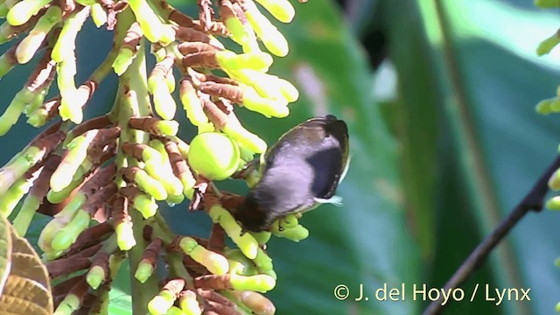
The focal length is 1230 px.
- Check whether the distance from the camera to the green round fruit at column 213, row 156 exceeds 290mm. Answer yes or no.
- yes
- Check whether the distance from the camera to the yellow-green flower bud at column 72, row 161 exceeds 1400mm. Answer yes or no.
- no
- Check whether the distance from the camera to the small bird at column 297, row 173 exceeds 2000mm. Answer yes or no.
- no
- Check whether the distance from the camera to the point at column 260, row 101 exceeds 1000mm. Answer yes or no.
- no
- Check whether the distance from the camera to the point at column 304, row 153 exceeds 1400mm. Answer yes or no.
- no
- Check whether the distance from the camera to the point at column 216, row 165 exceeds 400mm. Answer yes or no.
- yes
